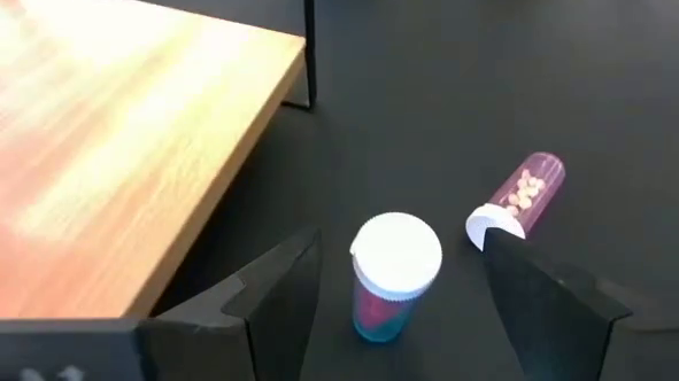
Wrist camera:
> How far apart sideways are the gripper tips and the pink bottle seen at (519, 197), and in what direction?
right by 2.4 inches
> In the image from the wrist camera, what shift lines the gripper up on the upright white-capped bottle seen at (394, 272)?
left by 0.1 inches / down by 0.2 inches
> How far should I advance the hand so its fingertips are level with the pink bottle seen at (519, 197)?
2.8 inches
